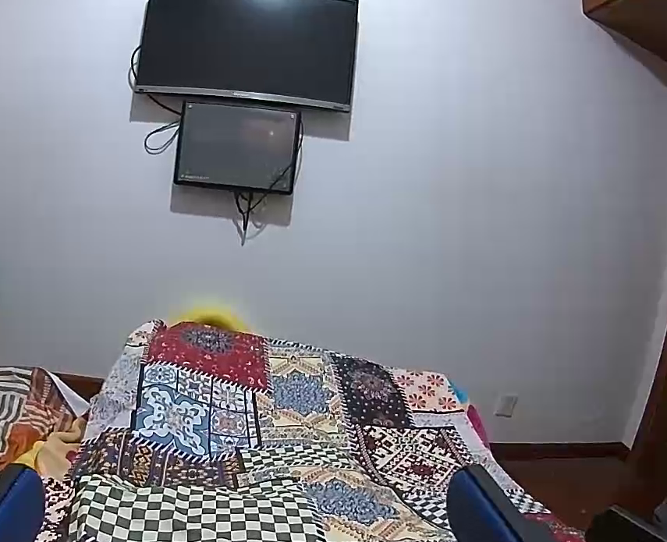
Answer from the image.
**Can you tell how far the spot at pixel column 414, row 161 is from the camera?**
Depth: 5.6ft.

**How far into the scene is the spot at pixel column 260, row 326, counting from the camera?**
It's about 5.6ft away.

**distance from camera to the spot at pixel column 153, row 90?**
That's 4.8ft.

